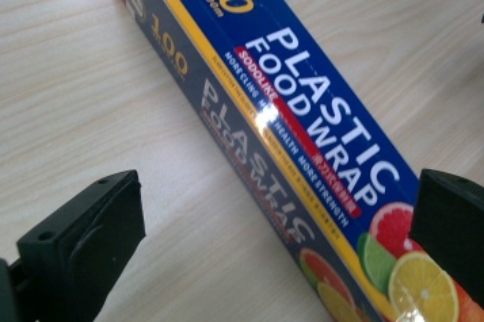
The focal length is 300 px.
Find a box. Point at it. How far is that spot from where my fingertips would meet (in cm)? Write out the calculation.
Where the fingertips would meet: pixel (273, 182), depth ~ 11.4 cm
Box: pixel (327, 175), depth ~ 11.6 cm
Forward = object depth - fingertip depth = 11.6 - 11.4 = 0.2 cm
Right of the fingertips ~ 2.1 cm
Down from the fingertips ~ -0.2 cm
Distance = sqrt(forward**2 + right**2 + down**2) = sqrt(0.2**2 + 2.1**2 + (-0.2)**2) = 2.1 cm
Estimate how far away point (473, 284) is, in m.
0.070
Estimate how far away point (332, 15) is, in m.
0.215
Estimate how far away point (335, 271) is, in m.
0.120
